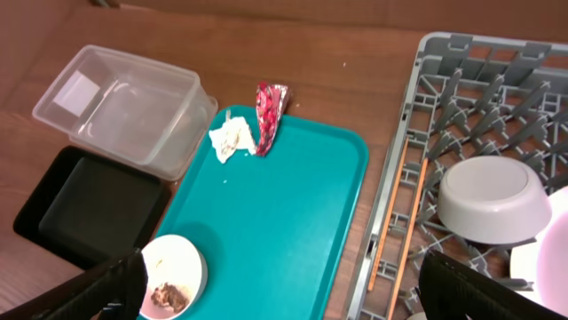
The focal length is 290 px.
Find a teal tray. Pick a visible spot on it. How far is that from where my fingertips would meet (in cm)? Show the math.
Where the fingertips would meet: at (280, 264), depth ~ 9.5 cm
Teal tray: at (261, 210), depth ~ 48.5 cm
Forward = object depth - fingertip depth = 48.5 - 9.5 = 39.0 cm
Right of the fingertips ~ -3.3 cm
Down from the fingertips ~ 5.1 cm
Distance = sqrt(forward**2 + right**2 + down**2) = sqrt(39.0**2 + (-3.3)**2 + 5.1**2) = 39.5 cm
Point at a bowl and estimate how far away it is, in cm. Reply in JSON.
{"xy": [493, 205], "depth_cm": 30.6}
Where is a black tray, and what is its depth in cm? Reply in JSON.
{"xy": [90, 214], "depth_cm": 55.5}
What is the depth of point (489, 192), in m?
0.321
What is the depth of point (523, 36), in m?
0.501
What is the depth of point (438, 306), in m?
0.084
